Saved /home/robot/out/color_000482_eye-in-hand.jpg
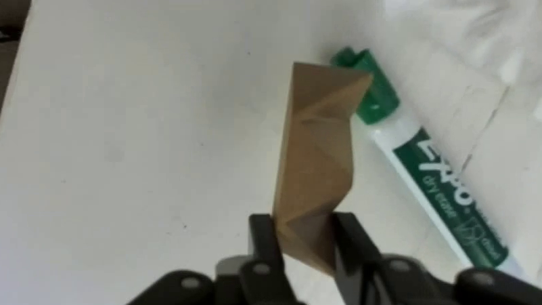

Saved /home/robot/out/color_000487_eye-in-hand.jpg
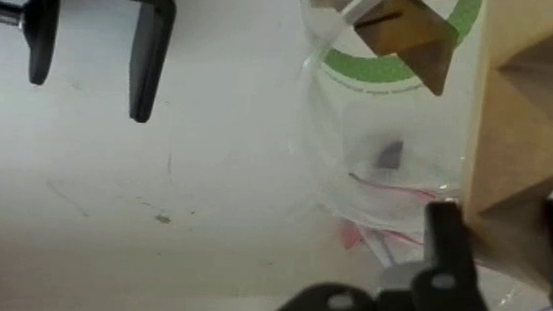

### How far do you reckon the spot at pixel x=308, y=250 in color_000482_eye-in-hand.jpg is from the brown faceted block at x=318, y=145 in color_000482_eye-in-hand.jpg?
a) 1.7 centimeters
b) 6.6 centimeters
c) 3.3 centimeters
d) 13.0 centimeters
c)

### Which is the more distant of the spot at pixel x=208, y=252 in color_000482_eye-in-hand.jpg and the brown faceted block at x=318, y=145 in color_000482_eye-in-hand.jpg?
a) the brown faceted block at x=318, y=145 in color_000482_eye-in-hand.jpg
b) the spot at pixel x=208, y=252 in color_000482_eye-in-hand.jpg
b)

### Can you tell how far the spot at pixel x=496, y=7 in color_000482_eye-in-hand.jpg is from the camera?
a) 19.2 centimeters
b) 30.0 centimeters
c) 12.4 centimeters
a)

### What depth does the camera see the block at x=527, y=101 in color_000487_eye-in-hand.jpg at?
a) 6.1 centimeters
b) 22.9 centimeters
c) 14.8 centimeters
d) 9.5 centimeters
c)

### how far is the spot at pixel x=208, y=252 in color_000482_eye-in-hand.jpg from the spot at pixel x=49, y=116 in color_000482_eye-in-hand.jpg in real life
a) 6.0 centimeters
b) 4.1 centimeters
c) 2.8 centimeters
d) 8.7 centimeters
d)

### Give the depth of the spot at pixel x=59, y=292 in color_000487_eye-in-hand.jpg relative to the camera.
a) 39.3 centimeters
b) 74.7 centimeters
a)

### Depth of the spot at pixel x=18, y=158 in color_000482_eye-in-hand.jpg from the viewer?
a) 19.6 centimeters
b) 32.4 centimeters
a)

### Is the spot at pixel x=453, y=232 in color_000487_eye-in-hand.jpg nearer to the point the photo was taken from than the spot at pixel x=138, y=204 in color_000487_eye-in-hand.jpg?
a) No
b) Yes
b)

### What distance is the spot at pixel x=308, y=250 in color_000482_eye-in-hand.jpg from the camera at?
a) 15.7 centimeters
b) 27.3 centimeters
a)

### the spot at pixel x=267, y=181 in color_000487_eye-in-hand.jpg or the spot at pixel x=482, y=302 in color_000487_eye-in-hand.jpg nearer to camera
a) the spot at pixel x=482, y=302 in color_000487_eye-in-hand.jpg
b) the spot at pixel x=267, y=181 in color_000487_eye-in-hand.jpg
a)

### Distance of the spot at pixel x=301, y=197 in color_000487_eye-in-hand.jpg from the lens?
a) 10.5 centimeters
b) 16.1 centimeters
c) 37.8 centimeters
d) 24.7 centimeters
c)

